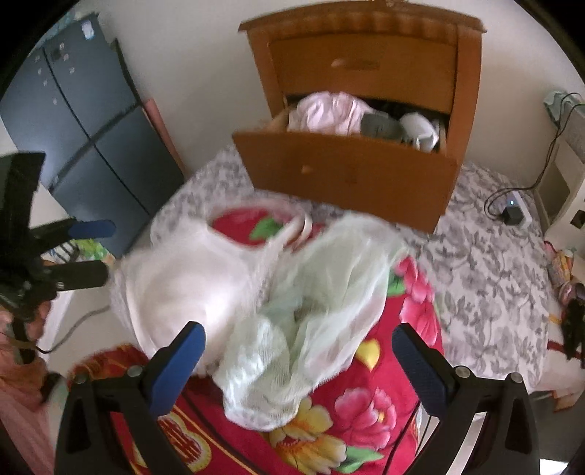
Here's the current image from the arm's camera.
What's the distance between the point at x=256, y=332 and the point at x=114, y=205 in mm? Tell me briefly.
They're about 1616 mm apart.
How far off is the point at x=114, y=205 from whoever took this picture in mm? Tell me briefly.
The depth is 1154 mm.
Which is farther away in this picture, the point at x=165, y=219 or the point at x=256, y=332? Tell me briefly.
The point at x=165, y=219 lies farther out.
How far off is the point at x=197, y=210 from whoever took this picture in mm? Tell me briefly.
About 685 mm from the camera.
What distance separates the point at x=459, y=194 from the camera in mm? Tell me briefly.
I'd say 504 mm.
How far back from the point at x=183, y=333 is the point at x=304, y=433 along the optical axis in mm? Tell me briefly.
It's 70 mm farther away.
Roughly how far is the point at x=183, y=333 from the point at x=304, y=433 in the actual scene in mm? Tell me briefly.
They're about 154 mm apart.
